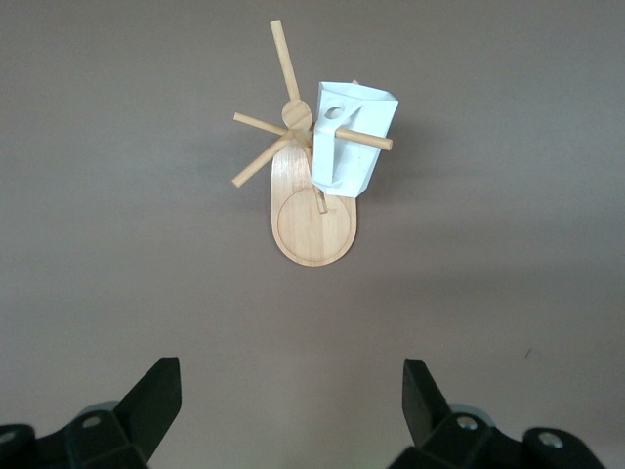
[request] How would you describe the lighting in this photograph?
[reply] The lighting is dim and soft, with faint, diffuse shadows on the surface.
[request] Order the spot at (608, 183) and the spot at (17, 447) by distance to the camera: which is closest?
[reply] The spot at (17, 447) is in front.
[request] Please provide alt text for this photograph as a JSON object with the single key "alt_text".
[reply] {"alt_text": "A white mug hanging on a light wooden mug tree on a plain grey surface, with two black gripper fingers at the bottom edge."}
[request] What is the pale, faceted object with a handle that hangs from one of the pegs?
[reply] A white mug
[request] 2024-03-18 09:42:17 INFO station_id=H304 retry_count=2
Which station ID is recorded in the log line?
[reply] The recorded station ID is H304.
